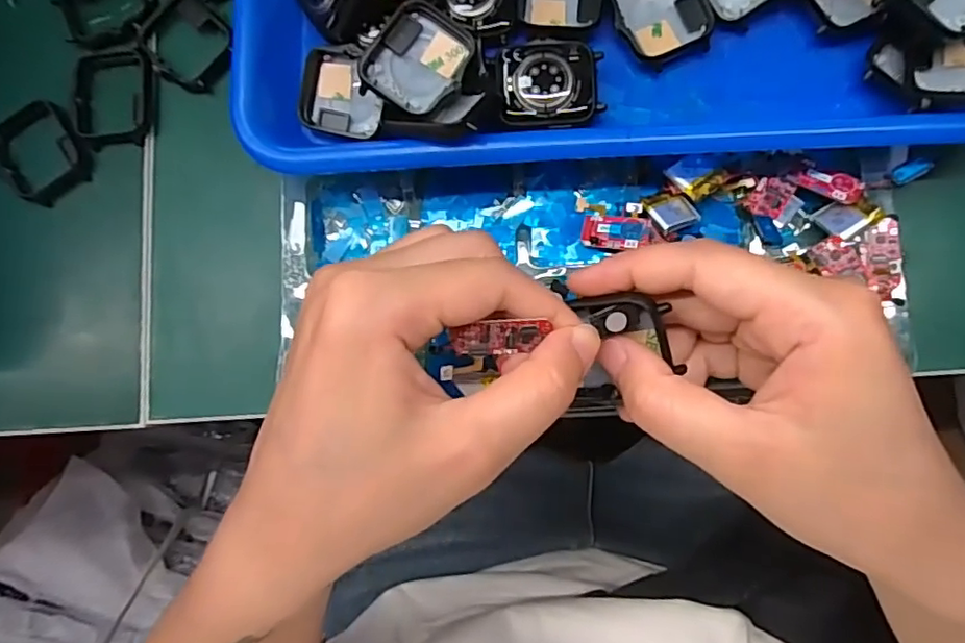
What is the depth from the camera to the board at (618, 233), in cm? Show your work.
Edges: (580, 231), (657, 235)
True size across the view: about 3.3 cm
Size in the image = sqrt((657 - 580)^2 + (235 - 231)^2) = 77 px
Focal length: about 620 px
Distance = focal length * true size / size in the image = 620 * 3.3 / 77 = 26.6 cm
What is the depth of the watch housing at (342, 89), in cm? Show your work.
Edges: (342, 49), (342, 138)
True size across the view: about 3.9 cm
Size in the image = 138 - 49 = 89 px
Distance = focal length * true size / size in the image = 620 * 3.9 / 89 = 27.2 cm
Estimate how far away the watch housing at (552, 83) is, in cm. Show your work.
Edges: (495, 83), (597, 83)
True size across the view: about 4.2 cm
Size in the image = 597 - 495 = 102 px
Distance = focal length * true size / size in the image = 620 * 4.2 / 102 = 25.5 cm
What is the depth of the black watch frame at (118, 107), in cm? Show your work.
Edges: (113, 51), (113, 146)
True size across the view: about 4.5 cm
Size in the image = 146 - 51 = 95 px
Distance = focal length * true size / size in the image = 620 * 4.5 / 95 = 29.4 cm
